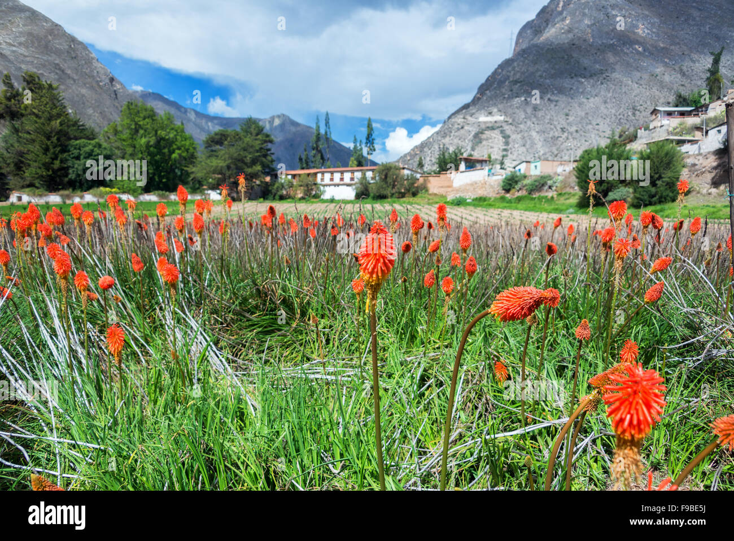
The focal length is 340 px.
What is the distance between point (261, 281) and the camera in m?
3.16

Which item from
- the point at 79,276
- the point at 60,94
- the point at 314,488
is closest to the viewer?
the point at 314,488

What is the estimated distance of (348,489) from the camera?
1391 millimetres

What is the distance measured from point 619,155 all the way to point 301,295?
30.1 metres

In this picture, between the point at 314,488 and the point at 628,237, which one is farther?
the point at 628,237

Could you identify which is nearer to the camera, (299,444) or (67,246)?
(299,444)

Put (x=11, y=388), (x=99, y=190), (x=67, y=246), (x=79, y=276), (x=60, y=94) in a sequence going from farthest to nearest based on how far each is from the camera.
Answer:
(x=60, y=94)
(x=99, y=190)
(x=67, y=246)
(x=11, y=388)
(x=79, y=276)

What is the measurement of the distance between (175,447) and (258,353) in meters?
1.28

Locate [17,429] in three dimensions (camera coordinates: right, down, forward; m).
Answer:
(-1.72, 0.78, 1.68)

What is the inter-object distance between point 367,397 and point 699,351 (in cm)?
213

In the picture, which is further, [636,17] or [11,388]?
[636,17]

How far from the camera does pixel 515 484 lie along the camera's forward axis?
1389 millimetres

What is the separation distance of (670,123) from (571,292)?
246 feet

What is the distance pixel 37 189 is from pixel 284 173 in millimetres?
29829

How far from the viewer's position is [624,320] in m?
2.41

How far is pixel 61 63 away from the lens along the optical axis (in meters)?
23.5

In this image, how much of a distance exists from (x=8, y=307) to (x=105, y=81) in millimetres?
70569

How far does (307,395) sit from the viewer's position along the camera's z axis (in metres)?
1.78

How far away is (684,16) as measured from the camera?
28.8m

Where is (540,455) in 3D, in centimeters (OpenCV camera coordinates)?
(73, 78, 145)

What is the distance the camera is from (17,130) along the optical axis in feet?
118

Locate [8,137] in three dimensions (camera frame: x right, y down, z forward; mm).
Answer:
(-38489, -14293, 36594)
